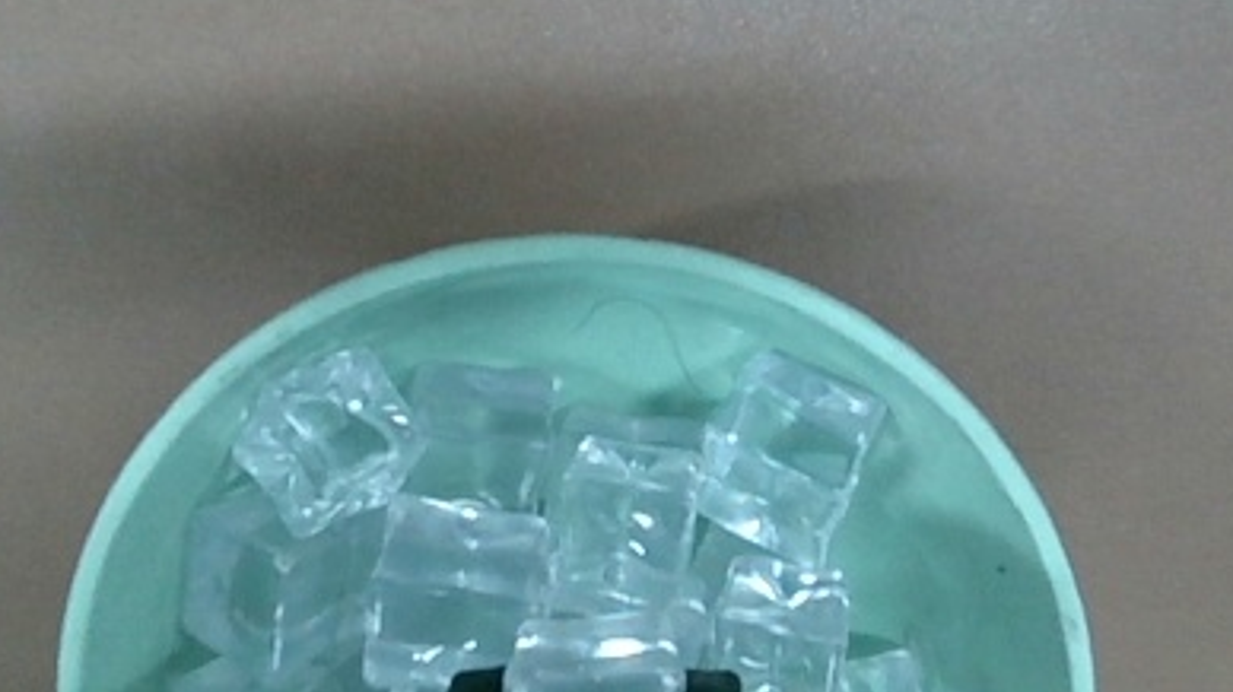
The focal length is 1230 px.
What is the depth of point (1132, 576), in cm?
21.4
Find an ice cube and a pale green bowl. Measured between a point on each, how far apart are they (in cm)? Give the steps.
Ice cube: pixel (459, 582), depth ≈ 18.3 cm
Pale green bowl: pixel (954, 560), depth ≈ 18.3 cm
Difference in the image plane ≈ 7.4 cm
Depth difference = 18.3 − 18.3 = 0.0 cm
Straight-line distance = √(difference in the image plane² + depth difference²) = √(7.4² + 0.0²) = 7.4 cm
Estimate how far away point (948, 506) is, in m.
0.177
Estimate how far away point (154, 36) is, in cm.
19.5
